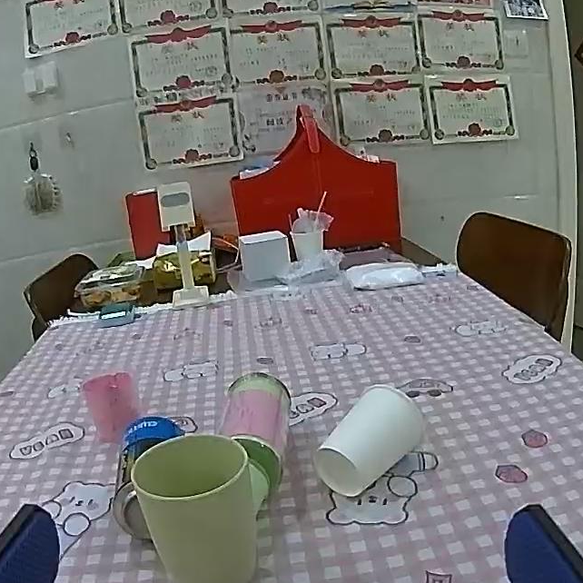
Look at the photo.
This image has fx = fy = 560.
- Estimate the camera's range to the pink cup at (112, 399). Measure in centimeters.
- It's roughly 59.5 cm from the lens.
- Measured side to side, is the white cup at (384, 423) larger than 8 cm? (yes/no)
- No
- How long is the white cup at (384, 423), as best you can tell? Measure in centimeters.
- Around 10.6 cm long.
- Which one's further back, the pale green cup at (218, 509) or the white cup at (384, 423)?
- Probably the white cup.
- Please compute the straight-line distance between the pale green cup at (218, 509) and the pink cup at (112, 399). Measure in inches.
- Around 11.7 in.
